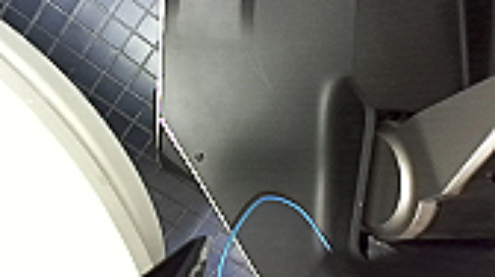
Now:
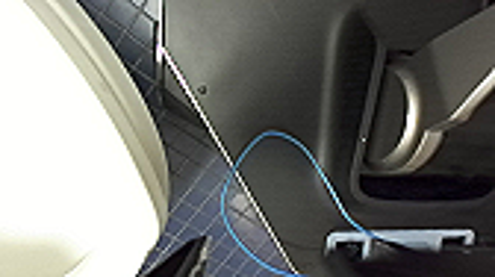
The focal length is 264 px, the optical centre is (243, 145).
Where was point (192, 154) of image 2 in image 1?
[190, 204]
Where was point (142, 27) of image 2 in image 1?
[143, 82]
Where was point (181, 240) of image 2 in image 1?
out of view
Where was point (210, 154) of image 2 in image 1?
[208, 204]
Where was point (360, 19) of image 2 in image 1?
[349, 86]
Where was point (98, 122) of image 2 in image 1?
[95, 216]
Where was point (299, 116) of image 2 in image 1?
[295, 179]
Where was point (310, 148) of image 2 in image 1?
[310, 213]
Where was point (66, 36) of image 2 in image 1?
[68, 136]
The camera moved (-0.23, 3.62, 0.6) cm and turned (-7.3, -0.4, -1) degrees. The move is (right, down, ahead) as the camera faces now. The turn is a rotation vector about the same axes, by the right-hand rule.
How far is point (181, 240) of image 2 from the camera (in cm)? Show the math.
Match in image 1: out of view, so can't triangulate
Depth by eye: about 70.4 cm
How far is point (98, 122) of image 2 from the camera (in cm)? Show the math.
Match in image 1: (95, 216)
Lens distortion: small
Corrected for the turn = (95, 216) rotated by (7.3, 0.4, 1) degrees = (100, 178)
Shift in y = 178 - 122 = 56 px
Pixels from centre = 178 - 145 = 33 px
Depth = (focal length * move down - pixels from centre * move ahead) / shift = (264 * 3.62 - 33 * 0.6) / 56 = (955.68 - 19.8) / 56 = 935.88 / 56 = 16.7 cm
